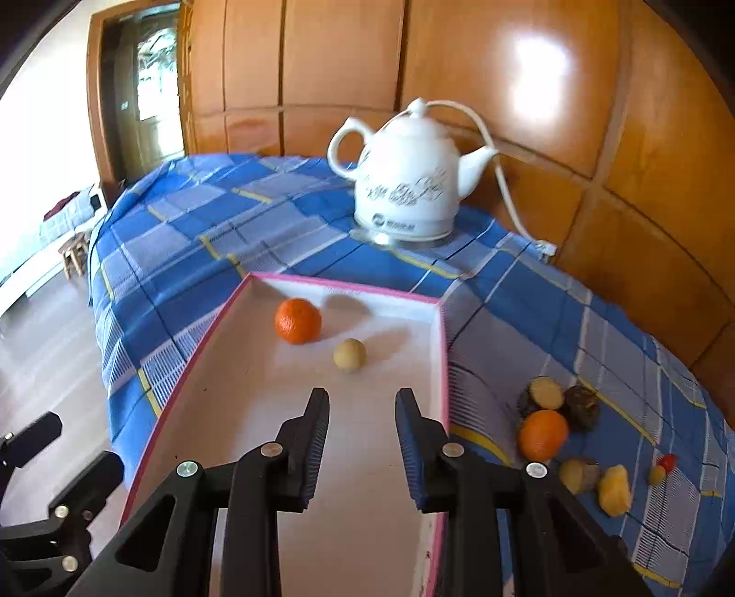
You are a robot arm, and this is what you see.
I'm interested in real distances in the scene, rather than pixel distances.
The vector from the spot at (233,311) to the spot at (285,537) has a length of 19.2 centimeters.
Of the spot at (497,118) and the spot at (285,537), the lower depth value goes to the spot at (285,537).
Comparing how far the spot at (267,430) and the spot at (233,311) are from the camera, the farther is the spot at (233,311).
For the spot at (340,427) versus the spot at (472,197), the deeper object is the spot at (472,197).
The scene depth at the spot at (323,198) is 44.3 centimeters.
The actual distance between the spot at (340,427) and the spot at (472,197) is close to 45.6 centimeters.
